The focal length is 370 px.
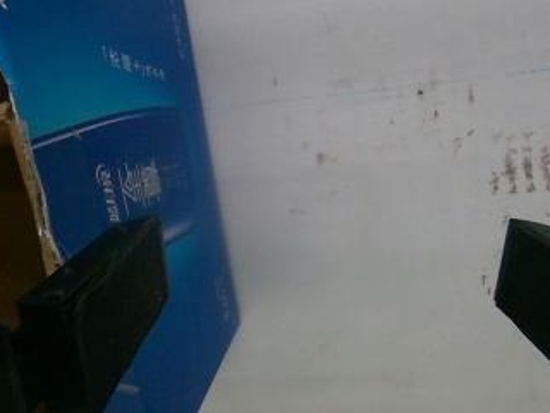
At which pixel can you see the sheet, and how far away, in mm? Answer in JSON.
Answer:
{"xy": [375, 172], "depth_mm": 251}

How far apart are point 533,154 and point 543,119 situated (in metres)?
0.022

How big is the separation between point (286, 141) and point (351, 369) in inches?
7.11

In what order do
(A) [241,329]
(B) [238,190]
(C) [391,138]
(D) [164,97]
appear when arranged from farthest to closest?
1. (A) [241,329]
2. (B) [238,190]
3. (C) [391,138]
4. (D) [164,97]

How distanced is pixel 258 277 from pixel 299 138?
0.107 metres

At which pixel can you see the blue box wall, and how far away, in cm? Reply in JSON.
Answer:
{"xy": [124, 172], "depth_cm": 14.9}

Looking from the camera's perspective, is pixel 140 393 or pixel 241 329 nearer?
pixel 140 393

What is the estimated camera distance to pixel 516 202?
0.796ft

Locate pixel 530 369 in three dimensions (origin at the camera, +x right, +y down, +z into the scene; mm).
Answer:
(191, 121, 268)

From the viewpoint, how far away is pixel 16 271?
20.6 cm

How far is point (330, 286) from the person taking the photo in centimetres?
27.3

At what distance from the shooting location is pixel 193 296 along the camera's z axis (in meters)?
0.204

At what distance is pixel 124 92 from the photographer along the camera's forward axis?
0.154m

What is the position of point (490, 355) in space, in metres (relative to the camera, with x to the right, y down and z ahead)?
(0.161, 0.111, 0.269)

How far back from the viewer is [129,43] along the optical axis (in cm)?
16.3

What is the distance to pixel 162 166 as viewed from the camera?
183 mm

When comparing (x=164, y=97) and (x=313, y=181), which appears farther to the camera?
(x=313, y=181)

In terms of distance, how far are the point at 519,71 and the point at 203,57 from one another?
203 mm

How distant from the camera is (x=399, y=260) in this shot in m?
0.262
